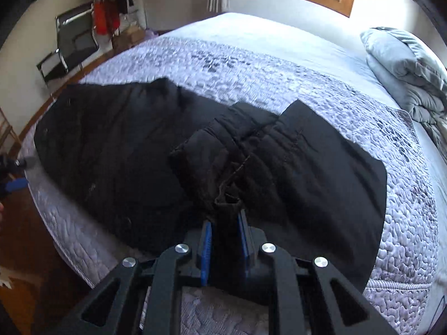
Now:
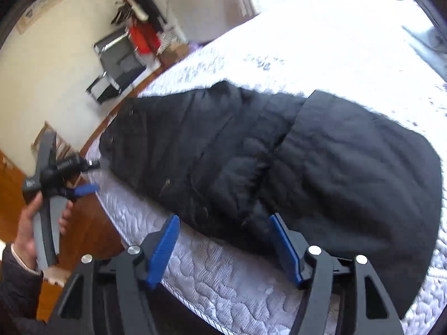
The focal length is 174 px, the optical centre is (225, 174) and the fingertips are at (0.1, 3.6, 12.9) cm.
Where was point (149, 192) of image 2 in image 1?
[76, 195]
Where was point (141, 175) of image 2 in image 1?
[71, 175]
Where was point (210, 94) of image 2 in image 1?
[148, 92]
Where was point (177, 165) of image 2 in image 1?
[106, 168]
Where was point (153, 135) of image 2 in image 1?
[86, 130]
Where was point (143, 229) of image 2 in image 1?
[72, 234]
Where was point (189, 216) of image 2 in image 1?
[114, 225]
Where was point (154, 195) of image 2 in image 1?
[80, 199]
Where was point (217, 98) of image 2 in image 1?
[153, 97]
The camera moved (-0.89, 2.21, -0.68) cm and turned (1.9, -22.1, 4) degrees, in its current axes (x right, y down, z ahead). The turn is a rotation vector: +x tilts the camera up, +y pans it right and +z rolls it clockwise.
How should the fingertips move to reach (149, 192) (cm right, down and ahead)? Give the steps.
Match in image 1: (76, 195)
Lens distortion: too large to triangulate
Depth by eye ≈ 26.0 cm
Right of the camera ≈ -12.2 cm
Down from the camera ≈ 2.9 cm
Offset = (right, down, depth) - fingertips = (-12.2, 2.9, 26.0) - (0.1, 3.6, 12.9) = (-12.3, -0.7, 13.1) cm
Is that point where the fingertips would close? no
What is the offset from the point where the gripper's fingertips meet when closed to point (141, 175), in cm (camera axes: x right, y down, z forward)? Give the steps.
Match in image 1: (71, 175)
Lens distortion: too large to triangulate
Depth by eye ≈ 28.8 cm
Right of the camera ≈ -15.1 cm
Down from the camera ≈ 0.1 cm
Offset = (right, down, depth) - fingertips = (-15.1, 0.1, 28.8) - (0.1, 3.6, 12.9) = (-15.2, -3.5, 15.9) cm
Is that point where the fingertips would close? no
